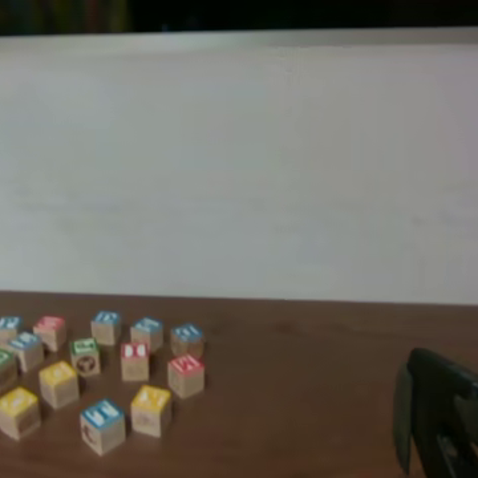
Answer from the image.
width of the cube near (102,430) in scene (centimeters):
5
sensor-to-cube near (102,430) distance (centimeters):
38
